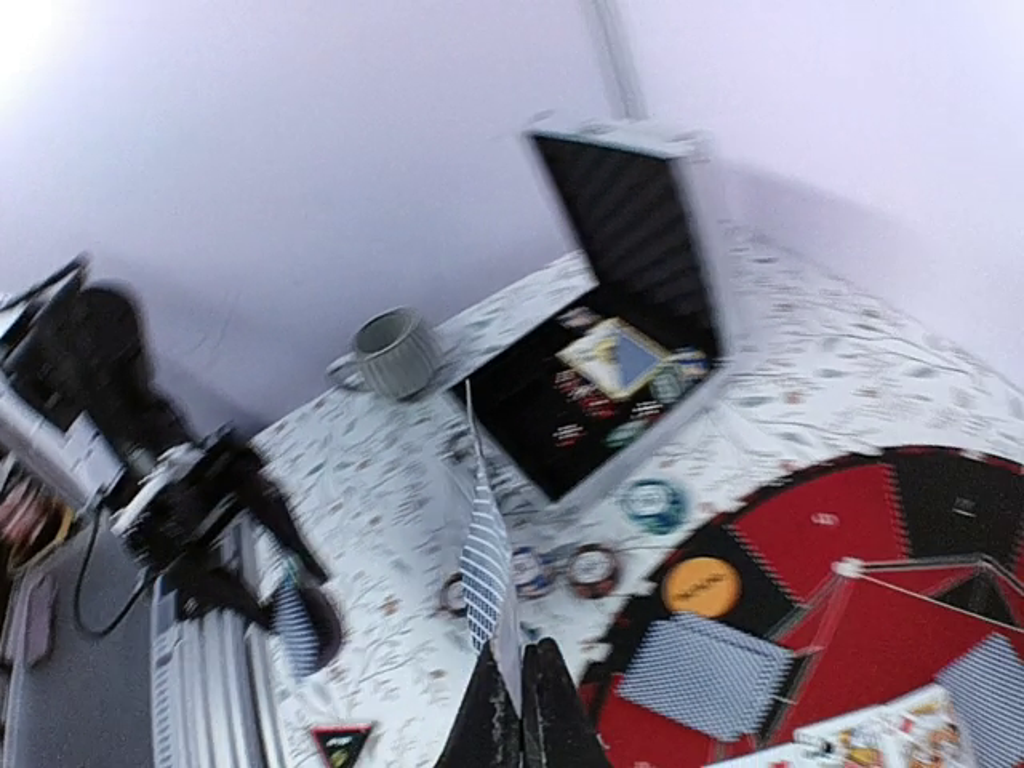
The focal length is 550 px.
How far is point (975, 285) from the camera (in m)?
0.356
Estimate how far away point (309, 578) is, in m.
0.287
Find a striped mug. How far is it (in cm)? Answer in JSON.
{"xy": [396, 351], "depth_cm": 57.3}
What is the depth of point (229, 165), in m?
0.561
